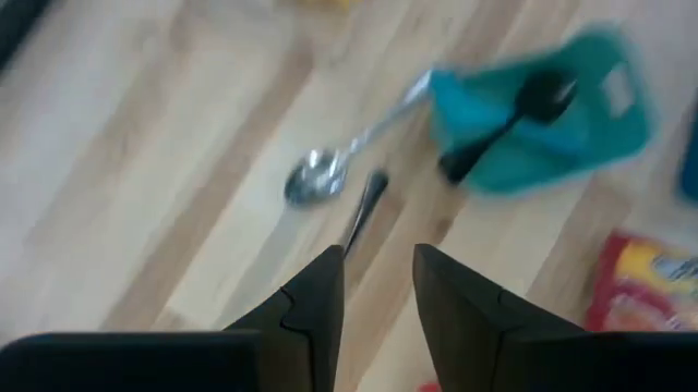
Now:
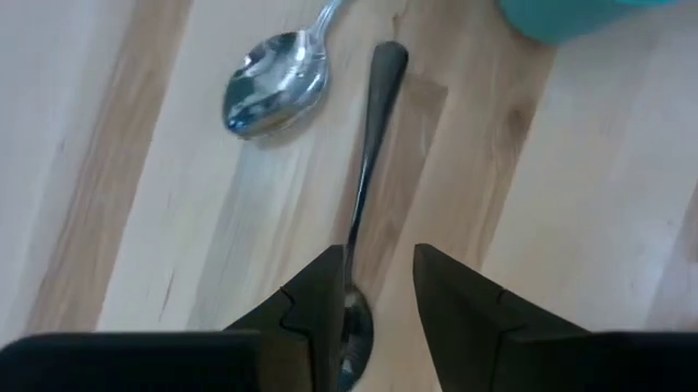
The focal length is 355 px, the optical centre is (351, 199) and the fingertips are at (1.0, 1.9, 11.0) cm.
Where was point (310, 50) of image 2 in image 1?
[339, 164]
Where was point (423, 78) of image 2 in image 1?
[394, 195]
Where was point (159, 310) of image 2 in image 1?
[210, 299]
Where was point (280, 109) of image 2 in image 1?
[315, 193]
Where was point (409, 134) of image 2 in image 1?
[380, 222]
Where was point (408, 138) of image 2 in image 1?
[379, 224]
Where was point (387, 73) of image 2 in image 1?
[376, 186]
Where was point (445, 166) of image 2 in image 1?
[397, 243]
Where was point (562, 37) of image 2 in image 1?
[474, 192]
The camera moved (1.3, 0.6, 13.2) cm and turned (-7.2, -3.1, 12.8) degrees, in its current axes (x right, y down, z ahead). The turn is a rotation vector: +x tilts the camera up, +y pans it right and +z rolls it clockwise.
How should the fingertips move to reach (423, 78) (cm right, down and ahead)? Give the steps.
In image 1: (394, 195)
Lens distortion: small
Without the rotation = (394, 195) rotated by (7.2, 3.1, -12.8) degrees = (407, 138)
Parallax in y = 138 - 78 = 60 px
Pixels from centre = 138 - 199 = -61 px
Depth = (focal length * move down - pixels from centre * move ahead) / parallax = (355 * 0.6 - (-61) * 13.2) / 60 = (213 - (-805.2)) / 60 = 1018.2 / 60 = 17.0 cm
Right of the camera = (x - centre x) * depth / focal length = (423 - 351) * 17.0 / 355 = 3.4 cm
Down from the camera = (y - centre y) * depth / focal length = (78 - 199) * 17.0 / 355 = -5.8 cm
Offset = (right, down, depth) - fingertips = (3.4, -5.8, 17.0) - (1.0, 1.9, 11.0) = (2.4, -7.7, 6.0) cm
Between the fingers? no
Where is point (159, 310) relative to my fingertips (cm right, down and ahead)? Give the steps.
In image 1: (210, 299)
Lens distortion: small
Without the rotation = (210, 299) rotated by (7.2, 3.1, -12.8) degrees = (255, 276)
Parallax in x = 255 - 159 = 96 px
Pixels from centre = 255 - 351 = -96 px
Depth = (focal length * move right - pixels from centre * move ahead) / parallax = (355 * 1.3 - (-96) * 13.2) / 96 = (461.5 - (-1267.2)) / 96 = 1728.7 / 96 = 18.0 cm
Right of the camera = (x - centre x) * depth / focal length = (159 - 351) * 18.0 / 355 = -9.7 cm
Down from the camera = (y - centre y) * depth / focal length = (310 - 199) * 18.0 / 355 = 5.6 cm
Offset = (right, down, depth) - fingertips = (-9.7, 5.6, 18.0) - (1.0, 1.9, 11.0) = (-10.7, 3.7, 7.0) cm
Between the fingers? no
